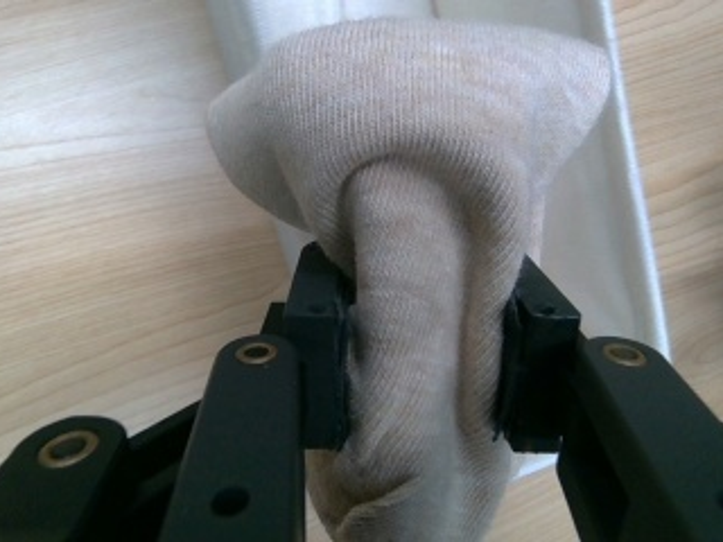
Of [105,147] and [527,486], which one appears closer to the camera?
[105,147]

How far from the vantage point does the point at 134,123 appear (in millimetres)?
204

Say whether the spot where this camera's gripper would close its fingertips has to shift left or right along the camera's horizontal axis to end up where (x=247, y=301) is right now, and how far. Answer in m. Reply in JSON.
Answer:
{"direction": "left", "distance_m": 0.062}

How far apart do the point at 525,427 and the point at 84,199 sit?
7.64 inches

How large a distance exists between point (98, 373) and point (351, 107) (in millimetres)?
191

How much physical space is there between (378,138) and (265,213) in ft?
0.518

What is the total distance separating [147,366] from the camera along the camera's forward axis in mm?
216

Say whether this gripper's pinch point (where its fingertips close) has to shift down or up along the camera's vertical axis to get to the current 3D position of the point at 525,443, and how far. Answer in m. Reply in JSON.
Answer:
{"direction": "down", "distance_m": 0.027}

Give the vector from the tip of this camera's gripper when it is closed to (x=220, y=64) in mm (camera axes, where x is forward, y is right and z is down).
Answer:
(99, -70, -91)

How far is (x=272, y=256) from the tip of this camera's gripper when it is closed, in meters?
0.126

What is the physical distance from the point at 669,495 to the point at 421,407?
3.6cm

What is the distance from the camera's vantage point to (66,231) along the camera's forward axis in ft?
0.659

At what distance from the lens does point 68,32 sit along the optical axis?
0.634 feet

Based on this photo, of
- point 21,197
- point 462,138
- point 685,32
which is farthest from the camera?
point 685,32

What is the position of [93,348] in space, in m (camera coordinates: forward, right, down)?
(0.209, -0.115, 0.033)

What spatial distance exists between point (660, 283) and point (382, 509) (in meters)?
0.281

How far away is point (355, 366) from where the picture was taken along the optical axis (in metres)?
0.081

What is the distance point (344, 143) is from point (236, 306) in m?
0.164

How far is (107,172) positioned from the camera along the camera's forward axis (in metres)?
0.203

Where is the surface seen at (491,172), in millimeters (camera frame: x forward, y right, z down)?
(73, 19, -15)

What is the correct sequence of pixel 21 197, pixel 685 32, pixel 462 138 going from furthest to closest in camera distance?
pixel 685 32, pixel 21 197, pixel 462 138

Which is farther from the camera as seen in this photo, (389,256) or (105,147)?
(105,147)

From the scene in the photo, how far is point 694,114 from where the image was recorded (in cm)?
28.9

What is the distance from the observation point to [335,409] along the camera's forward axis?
7.7 centimetres

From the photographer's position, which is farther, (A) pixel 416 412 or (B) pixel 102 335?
(B) pixel 102 335

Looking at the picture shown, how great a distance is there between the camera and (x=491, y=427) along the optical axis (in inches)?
3.35

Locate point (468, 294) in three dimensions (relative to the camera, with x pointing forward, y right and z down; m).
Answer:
(0.080, 0.018, 0.004)
